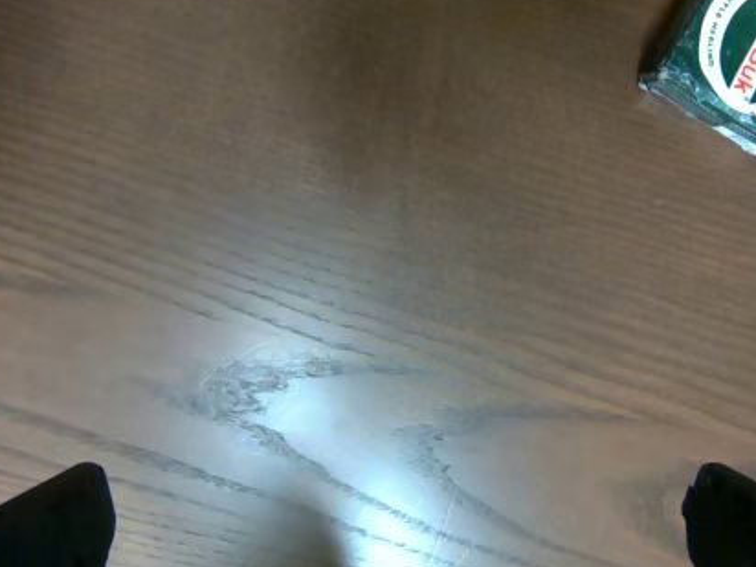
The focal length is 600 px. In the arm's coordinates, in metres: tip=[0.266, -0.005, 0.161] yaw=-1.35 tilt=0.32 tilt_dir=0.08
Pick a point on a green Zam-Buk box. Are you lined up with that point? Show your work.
Green Zam-Buk box: pixel (753, 50)
Spot straight below the gripper: (371, 313)
Error right in the picture ≈ 0.145 m
Error up in the picture ≈ 0.107 m
Picture right, in the arm's axes = (cos(yaw), sin(yaw)) = (cos(-1.35), sin(-1.35)) = (0.219, -0.976)
Picture up, in the arm's axes = (-sin(yaw), cos(yaw)) = (0.976, 0.219)
Move = error right · picture right + error up · picture up = 0.145 · (0.219, -0.976) + 0.107 · (0.976, 0.219) = (0.136, -0.118) m
Goal = tip + move = (0.266, -0.005) + (0.136, -0.118) = (0.402, -0.123) m
Distance to move = √(0.136² + (-0.118)²) = 0.180 m
Lined up (within 0.02 m)? 0.180 ≥ 0.02, so no
